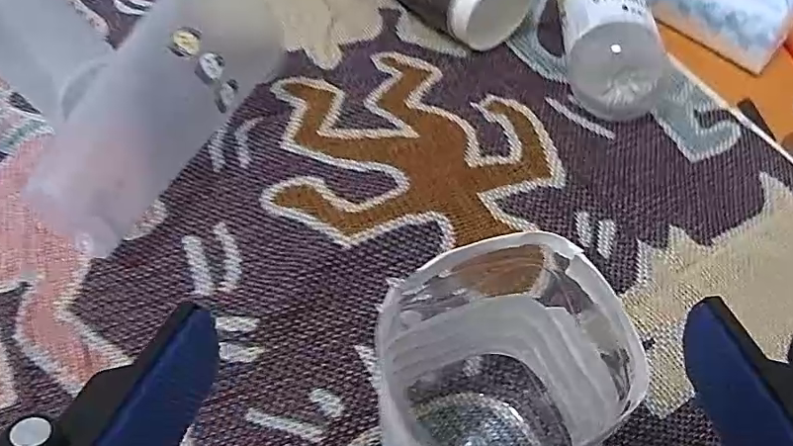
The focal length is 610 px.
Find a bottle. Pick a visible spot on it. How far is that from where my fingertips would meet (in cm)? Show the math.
Where the fingertips would meet: pixel (446, 297), depth ≈ 13.1 cm
Bottle: pixel (615, 55), depth ≈ 35.0 cm
Ahead = object depth - fingertip depth = 35.0 - 13.1 = 21.9 cm
Right of the fingertips ≈ 10.0 cm
Down from the fingertips ≈ -8.4 cm
Total distance = √(ahead² + right² + down²) = √(21.9² + 10.0² + (-8.4)²) = 25.5 cm
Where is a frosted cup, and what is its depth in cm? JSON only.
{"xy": [467, 403], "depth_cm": 23.3}
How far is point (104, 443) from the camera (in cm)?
6.8
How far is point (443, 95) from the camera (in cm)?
37.6
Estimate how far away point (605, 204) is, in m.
0.321
